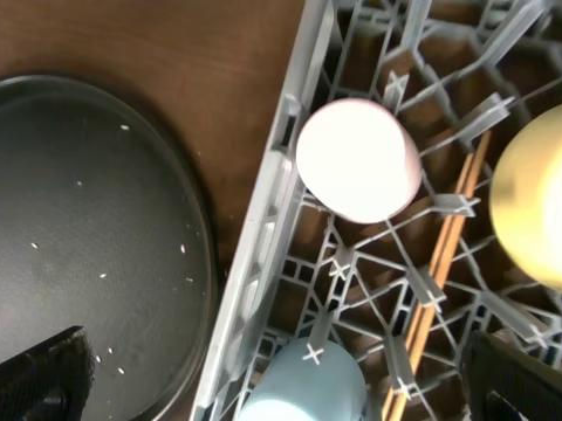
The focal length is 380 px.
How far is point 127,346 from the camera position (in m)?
0.35

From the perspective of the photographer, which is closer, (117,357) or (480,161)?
(480,161)

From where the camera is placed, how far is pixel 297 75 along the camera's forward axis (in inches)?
8.32

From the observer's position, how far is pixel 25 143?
1.205 ft

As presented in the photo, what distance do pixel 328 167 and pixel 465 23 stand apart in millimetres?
176

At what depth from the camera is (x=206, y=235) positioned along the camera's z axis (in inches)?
12.77

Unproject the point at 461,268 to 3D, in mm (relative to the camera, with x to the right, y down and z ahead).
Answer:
(130, 42, 276)

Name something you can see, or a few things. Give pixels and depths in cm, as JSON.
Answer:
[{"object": "pink cup", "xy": [356, 158], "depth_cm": 19.8}]

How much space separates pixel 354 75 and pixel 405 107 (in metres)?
0.05

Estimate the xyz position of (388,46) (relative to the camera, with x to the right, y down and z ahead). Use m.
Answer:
(0.080, -0.124, 0.286)

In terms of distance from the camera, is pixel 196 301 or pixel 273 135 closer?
pixel 273 135

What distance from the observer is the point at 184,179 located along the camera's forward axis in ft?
1.08

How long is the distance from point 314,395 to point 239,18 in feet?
0.98

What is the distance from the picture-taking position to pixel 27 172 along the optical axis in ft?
1.21

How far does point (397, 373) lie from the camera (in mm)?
219

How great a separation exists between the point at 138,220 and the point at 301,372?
199 mm

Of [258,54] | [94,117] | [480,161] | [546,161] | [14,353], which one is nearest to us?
[546,161]

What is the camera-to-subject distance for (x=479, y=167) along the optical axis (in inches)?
10.38
